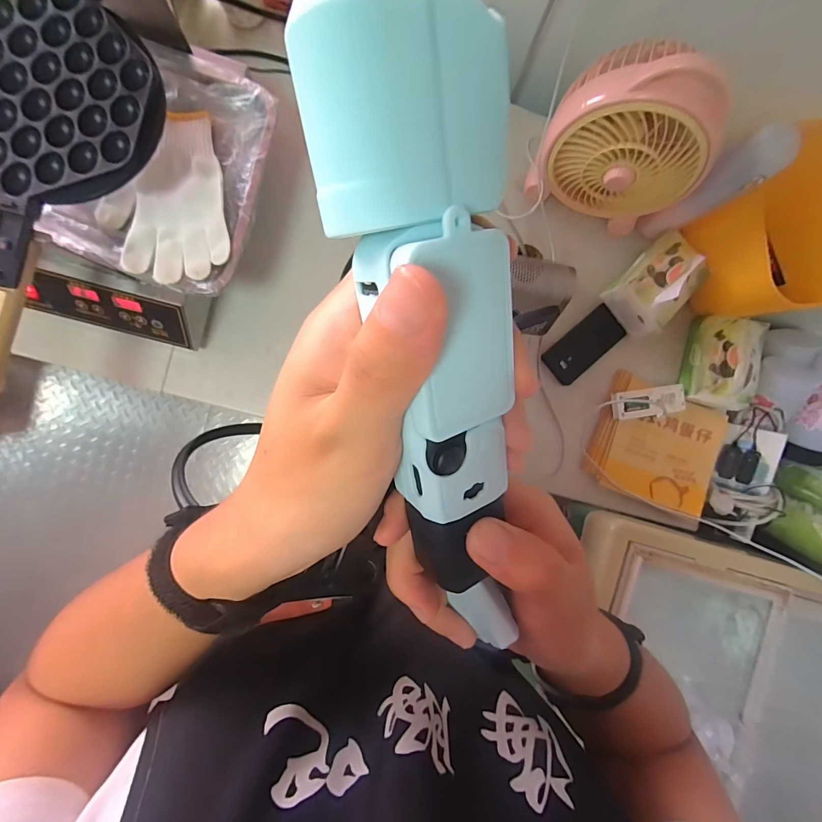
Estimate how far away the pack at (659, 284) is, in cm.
63.0
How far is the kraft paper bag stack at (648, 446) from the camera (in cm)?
66.5
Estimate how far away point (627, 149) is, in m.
0.49
